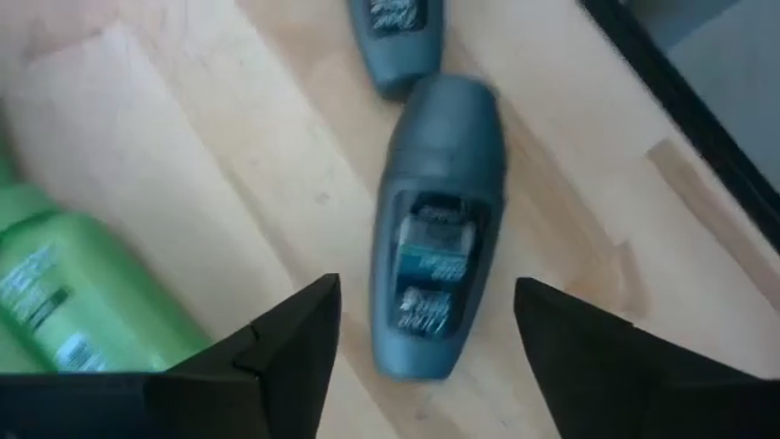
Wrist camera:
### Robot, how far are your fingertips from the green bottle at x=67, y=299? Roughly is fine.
0.12 m

